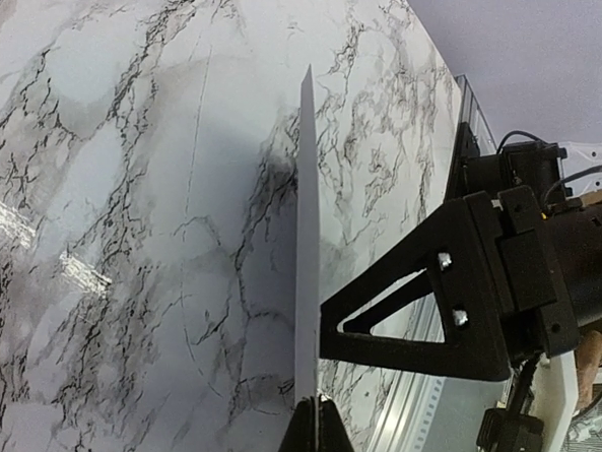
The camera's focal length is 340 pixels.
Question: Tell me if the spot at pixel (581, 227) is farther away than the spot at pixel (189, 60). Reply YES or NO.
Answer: NO

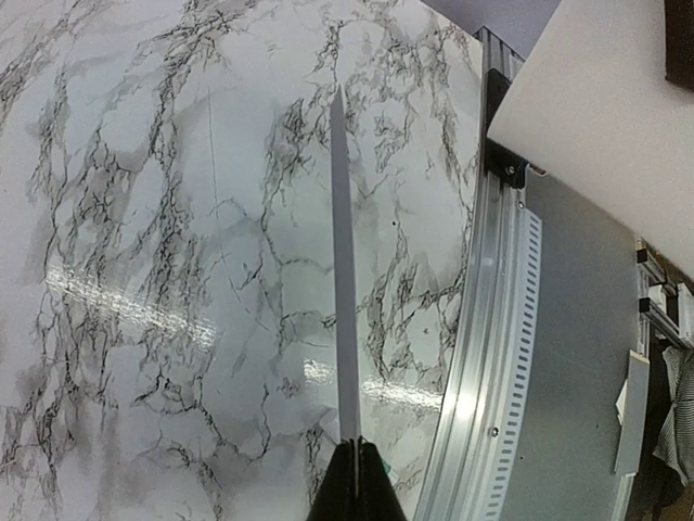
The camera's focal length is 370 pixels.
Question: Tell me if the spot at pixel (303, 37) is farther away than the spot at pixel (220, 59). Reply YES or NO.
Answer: YES

